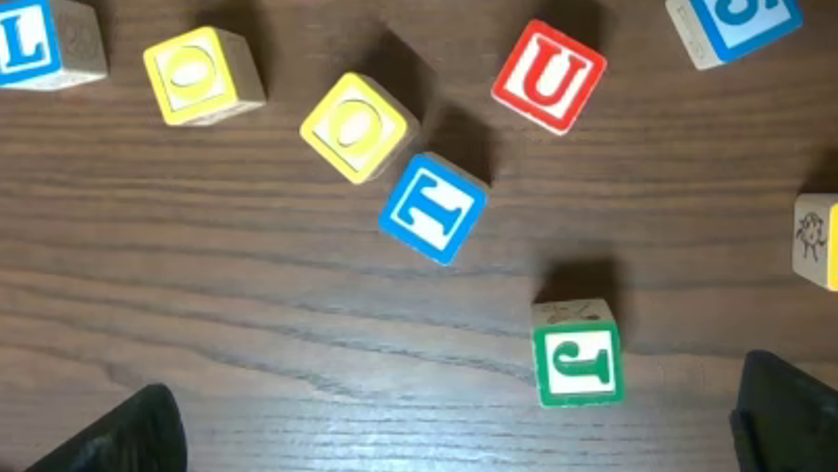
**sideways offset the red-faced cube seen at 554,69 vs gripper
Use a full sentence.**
The TCP must translate sideways to align with the red-faced cube seen at 554,69, by 38mm to the right.

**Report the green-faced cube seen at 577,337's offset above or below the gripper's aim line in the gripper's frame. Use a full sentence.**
The up/down move of the end effector in its own frame that lines it up with the green-faced cube seen at 577,337 is 77mm down.

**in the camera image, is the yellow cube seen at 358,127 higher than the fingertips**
Yes.

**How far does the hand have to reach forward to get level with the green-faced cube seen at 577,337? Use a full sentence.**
Projected onto the approach axis, the distance from the fingertips to the green-faced cube seen at 577,337 comes to 121mm.

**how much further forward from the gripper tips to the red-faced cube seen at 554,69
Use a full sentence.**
Along the tool axis, the red-faced cube seen at 554,69 sits beyond the tool tip by 154mm.

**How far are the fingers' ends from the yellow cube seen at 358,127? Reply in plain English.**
Distance from the fingertips to the yellow cube seen at 358,127: 157mm.

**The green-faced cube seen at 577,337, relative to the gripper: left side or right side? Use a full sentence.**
Compared with the jaws, the green-faced cube seen at 577,337 is off to the right.

